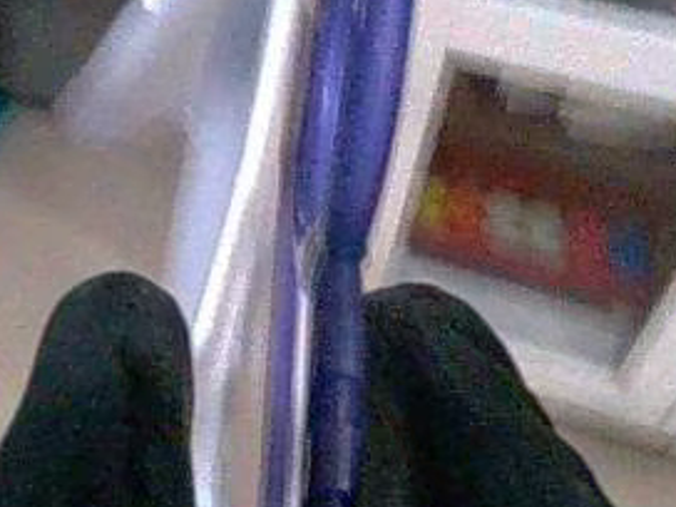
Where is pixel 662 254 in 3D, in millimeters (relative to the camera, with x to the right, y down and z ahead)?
(263, 1, 869)

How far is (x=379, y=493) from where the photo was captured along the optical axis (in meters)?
0.07

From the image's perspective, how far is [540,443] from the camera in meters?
0.07

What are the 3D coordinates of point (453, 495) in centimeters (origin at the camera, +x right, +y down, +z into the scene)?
(0.8, 1.6, 7.0)

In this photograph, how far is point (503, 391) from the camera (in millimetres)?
76

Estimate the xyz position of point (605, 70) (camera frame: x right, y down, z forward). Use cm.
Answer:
(17.5, -12.2, 69.8)

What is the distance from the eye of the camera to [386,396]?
79mm

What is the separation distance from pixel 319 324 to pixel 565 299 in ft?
2.97

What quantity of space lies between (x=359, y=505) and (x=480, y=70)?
26.19 inches

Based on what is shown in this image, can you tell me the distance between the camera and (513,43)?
698mm

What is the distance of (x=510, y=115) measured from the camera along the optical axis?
2.643 ft

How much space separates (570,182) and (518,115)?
0.286 feet

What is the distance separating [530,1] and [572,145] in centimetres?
15.4

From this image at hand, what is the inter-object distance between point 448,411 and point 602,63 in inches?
25.89

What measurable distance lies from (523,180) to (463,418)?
31.93 inches

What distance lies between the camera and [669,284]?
0.83 meters

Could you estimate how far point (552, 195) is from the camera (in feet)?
2.87

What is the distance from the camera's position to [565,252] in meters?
0.93
